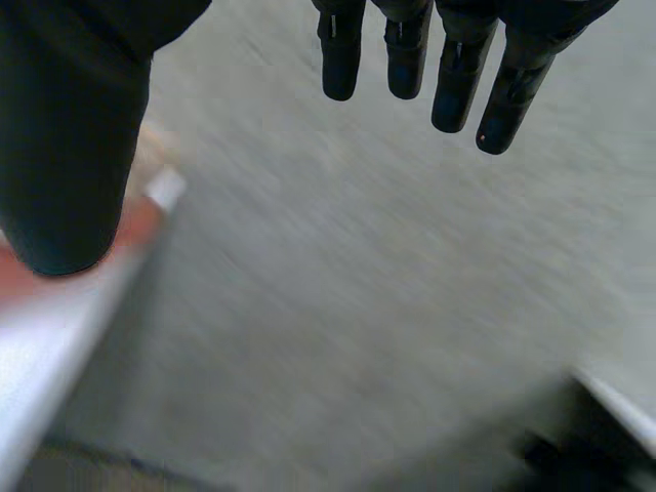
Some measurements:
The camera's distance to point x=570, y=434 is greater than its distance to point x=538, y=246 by 0.297 m.
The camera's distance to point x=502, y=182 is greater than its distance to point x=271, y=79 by 0.130 m.
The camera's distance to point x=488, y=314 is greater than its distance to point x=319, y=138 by 0.217 m.
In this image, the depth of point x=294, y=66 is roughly 0.589 m.
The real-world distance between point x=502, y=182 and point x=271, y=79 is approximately 0.440 m.
